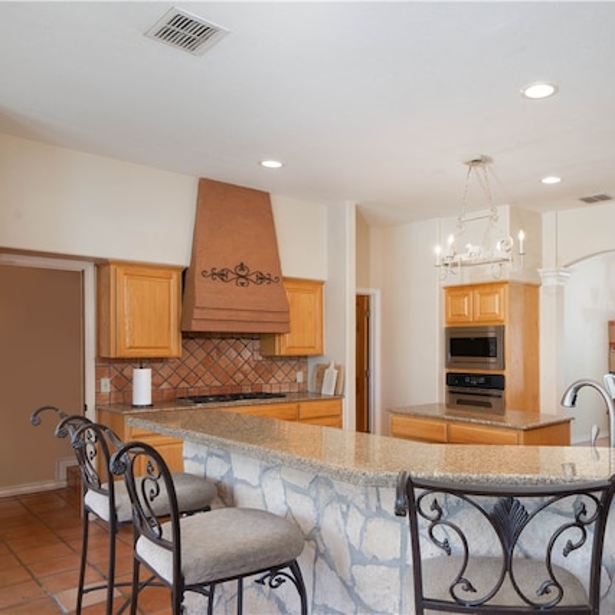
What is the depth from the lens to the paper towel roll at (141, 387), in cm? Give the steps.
Edges: (142, 367), (142, 407)
Actual size across the line of sight ≈ 31.5 cm
Apparent size = 407 − 367 = 40 px
Focal length ≈ 590 px
Distance = focal length × actual size ÷ apparent size = 590 × 31.5 ÷ 40 = 464.6 cm
